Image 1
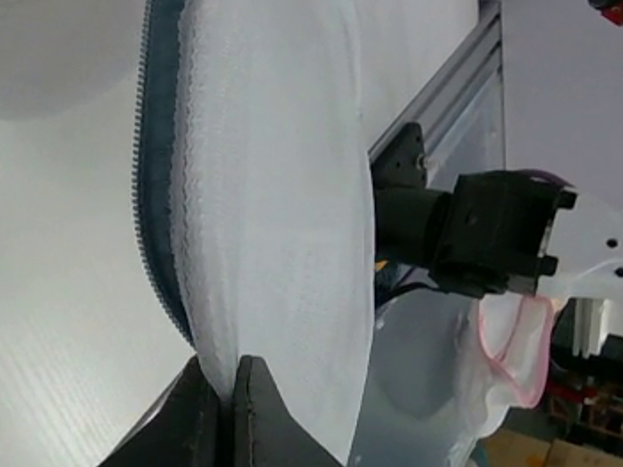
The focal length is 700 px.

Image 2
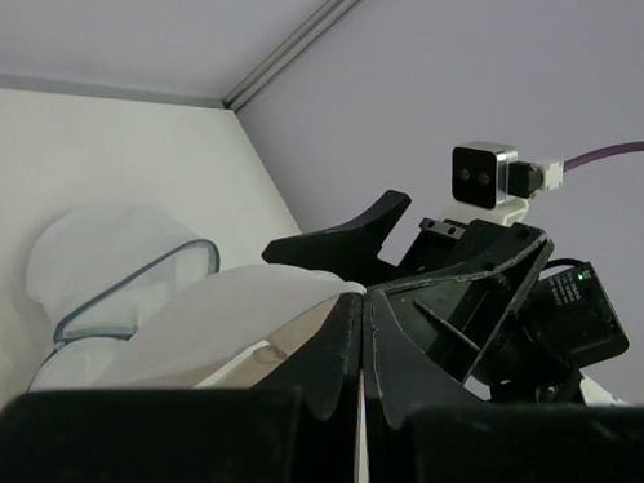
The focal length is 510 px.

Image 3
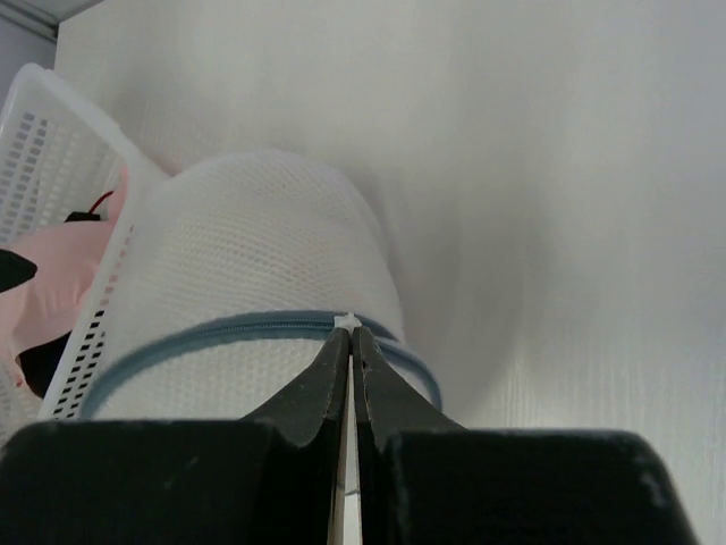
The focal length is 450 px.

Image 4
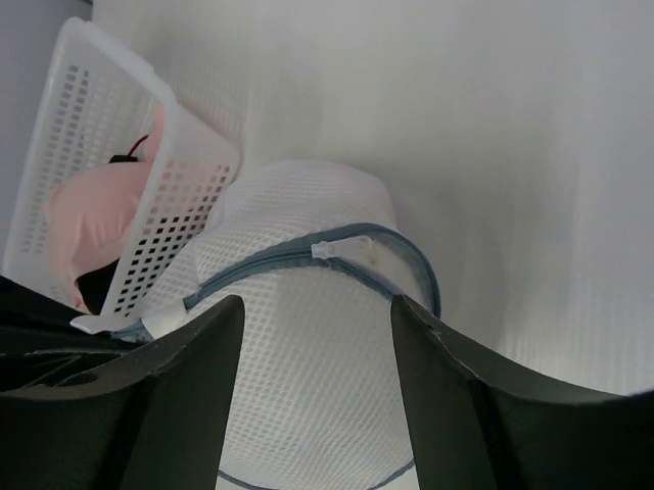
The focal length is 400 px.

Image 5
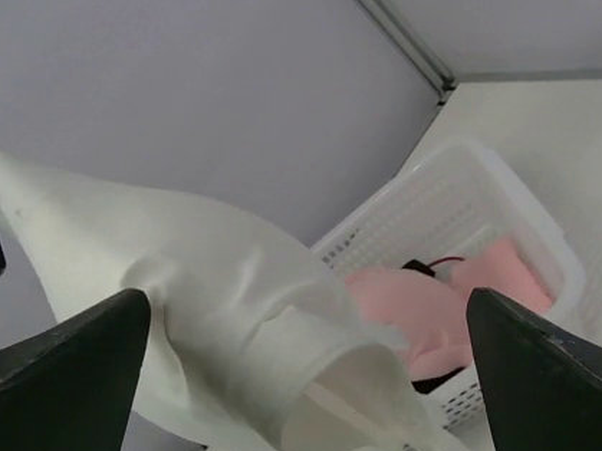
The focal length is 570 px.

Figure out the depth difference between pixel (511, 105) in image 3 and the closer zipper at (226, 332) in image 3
10.5 cm.

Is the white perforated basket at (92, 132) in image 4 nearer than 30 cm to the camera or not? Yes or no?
No.

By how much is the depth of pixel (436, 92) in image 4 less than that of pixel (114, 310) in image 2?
23.4 cm.

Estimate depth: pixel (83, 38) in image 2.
65.6 cm.

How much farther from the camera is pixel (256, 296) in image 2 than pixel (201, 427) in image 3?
15.6 cm.

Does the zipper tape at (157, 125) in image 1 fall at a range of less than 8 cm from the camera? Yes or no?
No.

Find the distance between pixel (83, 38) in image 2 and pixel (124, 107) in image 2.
11.8 cm.

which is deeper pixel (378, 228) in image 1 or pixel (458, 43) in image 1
Pixel (458, 43) in image 1.

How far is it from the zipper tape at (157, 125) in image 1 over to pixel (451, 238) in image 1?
39.8 cm.

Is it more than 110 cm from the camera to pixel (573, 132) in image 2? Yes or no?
No.

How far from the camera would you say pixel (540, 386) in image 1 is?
84.7 cm.

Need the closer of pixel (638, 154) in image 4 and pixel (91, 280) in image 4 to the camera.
Pixel (638, 154) in image 4.

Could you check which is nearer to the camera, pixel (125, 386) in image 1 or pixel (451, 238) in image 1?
Pixel (125, 386) in image 1.

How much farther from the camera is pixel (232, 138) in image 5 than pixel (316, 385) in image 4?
58.1 cm.

